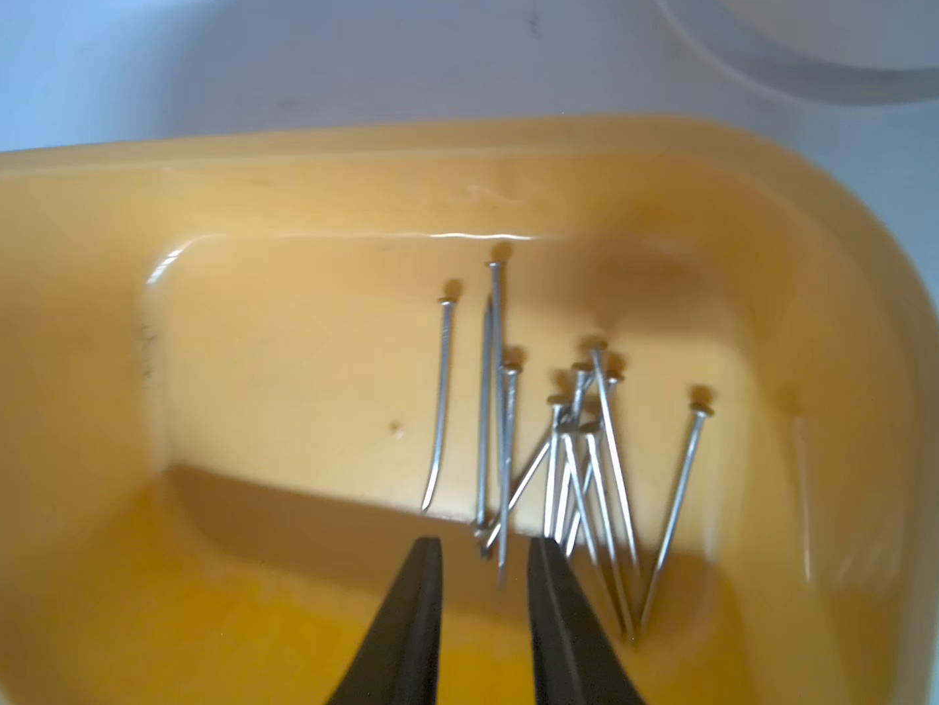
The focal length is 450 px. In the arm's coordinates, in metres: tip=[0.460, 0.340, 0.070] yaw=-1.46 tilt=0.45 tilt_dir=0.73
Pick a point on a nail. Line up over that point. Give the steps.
Nail: at (447, 303)
Where the gripper would land: (528, 453)
Offset right in the picture ≈ -0.027 m
Offset up in the picture ≈ 0.046 m
Picture right, in the arm's axes = (cos(yaw), sin(yaw)) = (cos(-1.46), sin(-1.46)) = (0.111, -0.994)
Picture up, in the arm's axes = (-sin(yaw), cos(yaw)) = (0.994, 0.111)
Move = offset right × picture right + offset up × picture up = -0.027 × (0.111, -0.994) + 0.046 × (0.994, 0.111) = (0.043, 0.032) m
New position = tip + move = (0.460, 0.340) + (0.043, 0.032) = (0.503, 0.372) m
Distance to move = √(0.043² + 0.032²) = 0.054 m
Lined up before moving (within 0.02 m)? 0.054 ≥ 0.02, so no
